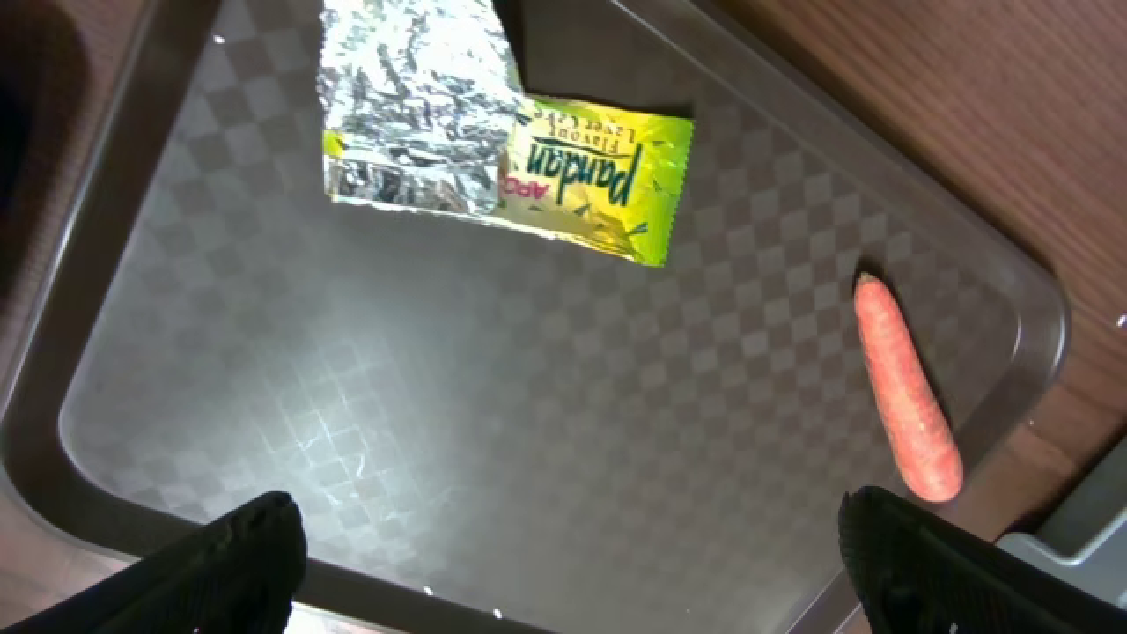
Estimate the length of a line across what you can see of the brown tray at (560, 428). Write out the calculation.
Physical span ≈ 45.4 cm
Edges: (39, 316), (1064, 316)
Span in the image = 1064 - 39 = 1025 px
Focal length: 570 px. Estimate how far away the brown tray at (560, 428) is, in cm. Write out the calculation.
Distance from the camera = focal length · physical span / span in the image = 570 · 45.4 / 1025 = 25.2 cm
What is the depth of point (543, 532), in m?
0.28
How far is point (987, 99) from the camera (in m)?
0.24
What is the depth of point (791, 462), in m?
0.30
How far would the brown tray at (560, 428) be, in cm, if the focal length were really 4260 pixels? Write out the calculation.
Distance from the camera = focal length · physical span / span in the image = 4260 · 45.4 / 1025 = 188.7 cm
